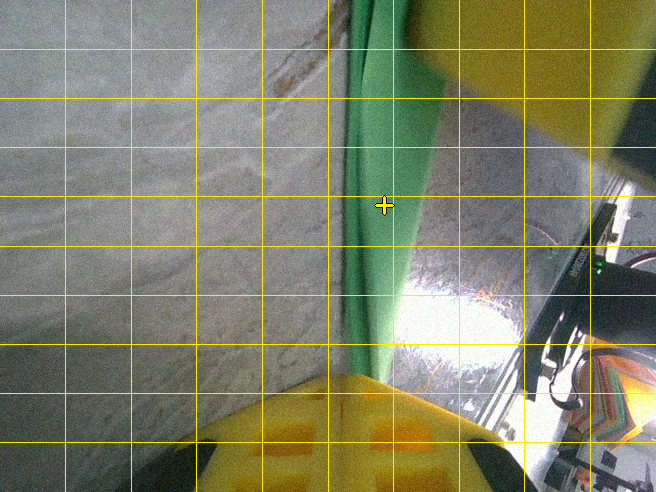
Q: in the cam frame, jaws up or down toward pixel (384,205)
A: The gripper should go up.
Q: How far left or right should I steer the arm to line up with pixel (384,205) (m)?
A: Roughly 0.010 m to the right.
